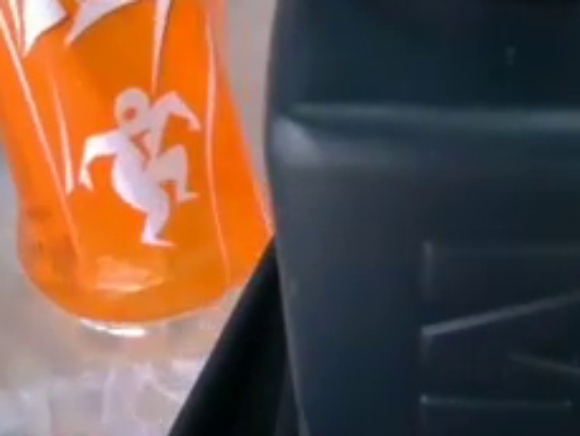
Query: How far from the camera would you say the point at x=203, y=204 is in meters?
Result: 0.208m
Query: Which is nearer to the camera, would you say: the point at x=120, y=315 or the point at x=97, y=67?
Result: The point at x=97, y=67
Query: For this image, determine the depth of the point at x=163, y=363. (in meters)
Result: 0.225m
Query: Tell which is farther away: the point at x=84, y=358 or the point at x=188, y=69.
Result: The point at x=84, y=358
Query: I want to know how far the point at x=143, y=8 is from the camera. (in meters)
Result: 0.179m
Query: How far is the point at x=163, y=363 from the point at x=84, y=358 in meters?
Result: 0.021m
